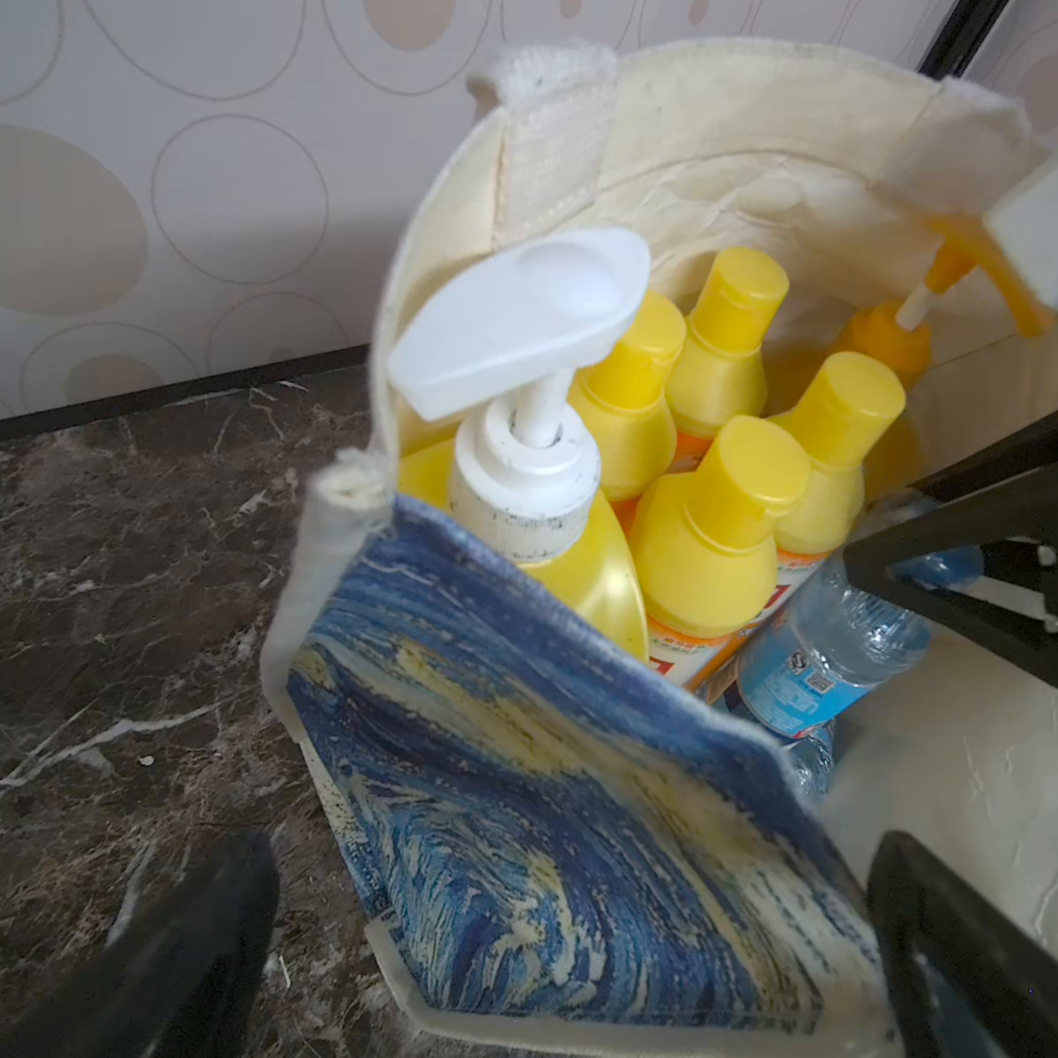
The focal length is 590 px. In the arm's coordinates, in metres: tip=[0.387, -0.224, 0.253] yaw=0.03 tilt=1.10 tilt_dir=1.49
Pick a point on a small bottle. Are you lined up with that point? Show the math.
Small bottle: pixel (617, 394)
Going straight down, the gripper lands at: (470, 941)
Gap right in the image: about 0.019 m
Gap up in the image: about 0.125 m
Image right, in the arm's axes = (cos(yaw), sin(yaw)) = (cos(0.03), sin(0.03)) = (1.000, 0.030)
Image up, in the arm's axes = (-sin(yaw), cos(yaw)) = (-0.030, 1.000)
Move = gap right * image right + gap up * image up = 0.019 * (1.000, 0.030) + 0.125 * (-0.030, 1.000) = (0.015, 0.126) m
New position = tip + move = (0.387, -0.224) + (0.015, 0.126) = (0.402, -0.098) m
Distance to move = sqrt(0.015^2 + 0.126^2) = 0.127 m
Lined up (within 0.02 m)? 0.127 >= 0.02, so no
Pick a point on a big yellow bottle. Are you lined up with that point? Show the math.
Big yellow bottle: pixel (699, 538)
Going straight down, the gripper lands at: (470, 941)
Gap right in the image: about 0.045 m
Gap up in the image: about 0.085 m
Image right, in the arm's axes = (cos(yaw), sin(yaw)) = (cos(0.03), sin(0.03)) = (1.000, 0.030)
Image up, in the arm's axes = (-sin(yaw), cos(yaw)) = (-0.030, 1.000)
Move = gap right * image right + gap up * image up = 0.045 * (1.000, 0.030) + 0.085 * (-0.030, 1.000) = (0.042, 0.086) m
New position = tip + move = (0.387, -0.224) + (0.042, 0.086) = (0.429, -0.138) m
Distance to move = sqrt(0.042^2 + 0.086^2) = 0.096 m
Lined up (within 0.02 m)? 0.096 >= 0.02, so no
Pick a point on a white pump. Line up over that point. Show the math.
White pump: pixel (535, 314)
Going straight down, the gripper lands at: (470, 941)
Gap right in the image: about -0.016 m, ignoring height (the point only appears right of the landing spot because of the viewpoint)
Gap up in the image: about 0.070 m
Image right, in the arm's axes = (cos(yaw), sin(yaw)) = (cos(0.03), sin(0.03)) = (1.000, 0.030)
Image up, in the arm's axes = (-sin(yaw), cos(yaw)) = (-0.030, 1.000)
Move = gap right * image right + gap up * image up = -0.016 * (1.000, 0.030) + 0.070 * (-0.030, 1.000) = (-0.018, 0.070) m
New position = tip + move = (0.387, -0.224) + (-0.018, 0.070) = (0.369, -0.154) m
Distance to move = sqrt((-0.018)^2 + 0.070^2) = 0.072 m
Lined up already (within 0.02 m)? 0.072 >= 0.02, so no
